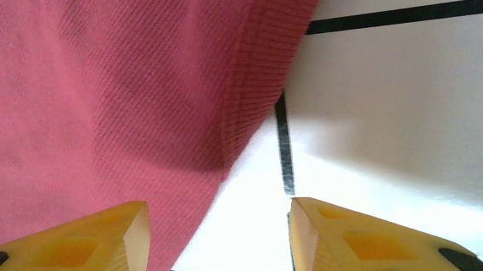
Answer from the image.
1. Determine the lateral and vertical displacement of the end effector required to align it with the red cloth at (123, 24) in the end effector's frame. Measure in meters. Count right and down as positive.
(-0.033, -0.041)
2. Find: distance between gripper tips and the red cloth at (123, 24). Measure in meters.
0.073
